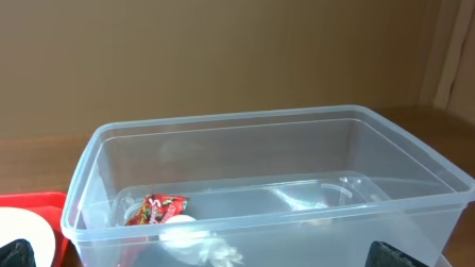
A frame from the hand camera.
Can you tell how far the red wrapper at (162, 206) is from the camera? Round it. 15 inches.
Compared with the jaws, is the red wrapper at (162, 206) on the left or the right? Left.
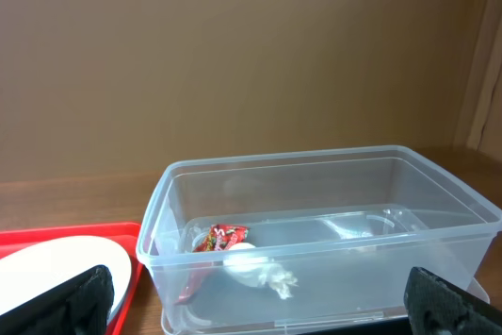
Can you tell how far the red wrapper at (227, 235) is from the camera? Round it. 15 inches.
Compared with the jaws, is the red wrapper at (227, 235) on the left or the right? Left.
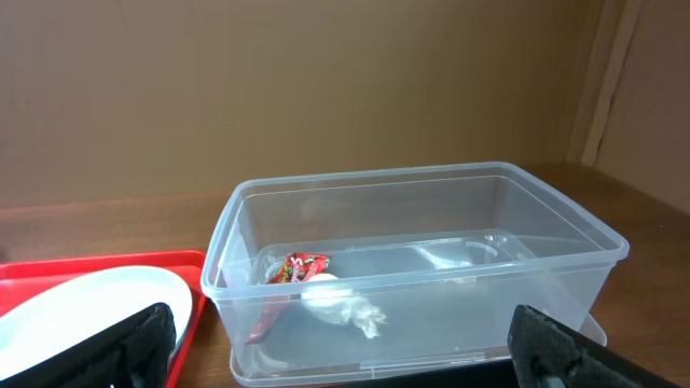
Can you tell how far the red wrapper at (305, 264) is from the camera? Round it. 15 inches.
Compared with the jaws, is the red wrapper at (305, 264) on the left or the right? Left.
